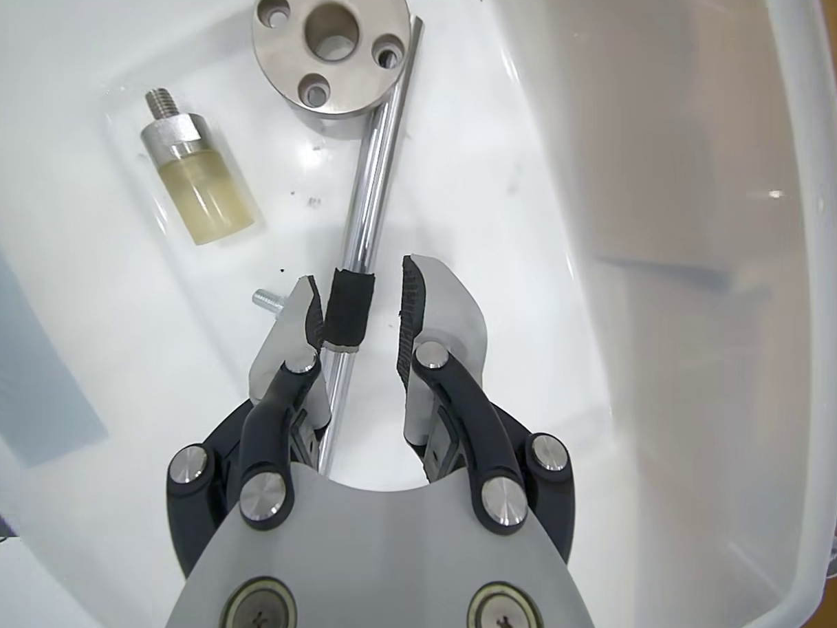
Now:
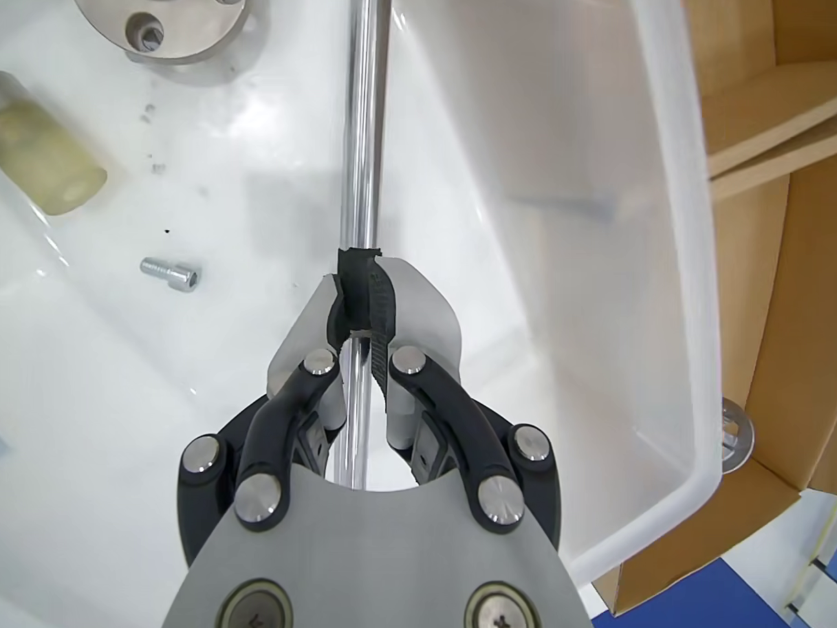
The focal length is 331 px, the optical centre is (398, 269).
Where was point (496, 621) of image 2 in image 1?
on the gripper
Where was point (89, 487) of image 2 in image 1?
hidden
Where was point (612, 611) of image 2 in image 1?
out of view
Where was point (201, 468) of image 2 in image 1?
on the gripper
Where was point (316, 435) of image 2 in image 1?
on the gripper
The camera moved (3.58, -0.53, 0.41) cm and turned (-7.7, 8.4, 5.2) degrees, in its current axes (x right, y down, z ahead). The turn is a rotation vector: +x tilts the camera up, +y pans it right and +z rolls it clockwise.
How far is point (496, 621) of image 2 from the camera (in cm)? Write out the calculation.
In image 1: it moves with the camera, so can't triangulate
Estimated depth ≈ 4.4 cm
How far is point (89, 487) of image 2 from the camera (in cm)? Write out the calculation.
In image 1: hidden, so can't triangulate
Estimated depth ≈ 16.8 cm
